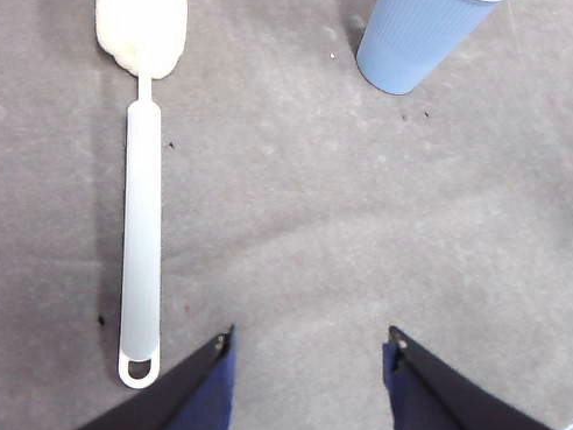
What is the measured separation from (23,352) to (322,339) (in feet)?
0.50

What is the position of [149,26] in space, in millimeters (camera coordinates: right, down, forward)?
(-82, -113, 330)

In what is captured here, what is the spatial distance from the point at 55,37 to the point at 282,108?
15.4cm

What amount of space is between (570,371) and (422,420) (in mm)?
312

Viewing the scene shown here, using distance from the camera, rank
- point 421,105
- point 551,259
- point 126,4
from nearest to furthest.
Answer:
point 126,4
point 551,259
point 421,105

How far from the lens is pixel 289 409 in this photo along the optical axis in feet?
0.92

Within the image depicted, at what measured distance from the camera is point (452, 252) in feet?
1.22

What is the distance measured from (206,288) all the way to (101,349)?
2.47 inches

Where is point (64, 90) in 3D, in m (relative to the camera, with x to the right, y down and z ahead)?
(-0.136, -0.076, 0.337)

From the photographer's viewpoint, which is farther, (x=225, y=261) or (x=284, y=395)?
(x=225, y=261)

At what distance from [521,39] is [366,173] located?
11.36 inches

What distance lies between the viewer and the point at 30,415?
0.792ft

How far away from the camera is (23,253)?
0.28m

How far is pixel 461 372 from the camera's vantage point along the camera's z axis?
32.4 cm

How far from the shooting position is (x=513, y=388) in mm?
330

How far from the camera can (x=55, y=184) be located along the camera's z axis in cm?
30.3

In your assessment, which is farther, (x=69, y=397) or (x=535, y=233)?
(x=535, y=233)

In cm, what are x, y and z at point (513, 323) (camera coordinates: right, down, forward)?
(15.6, 7.5, 35.7)

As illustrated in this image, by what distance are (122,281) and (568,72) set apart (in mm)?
495

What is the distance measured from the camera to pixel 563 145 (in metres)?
0.48

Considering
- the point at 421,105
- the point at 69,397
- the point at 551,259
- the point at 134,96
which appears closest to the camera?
the point at 69,397

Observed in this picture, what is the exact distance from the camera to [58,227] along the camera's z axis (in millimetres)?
291
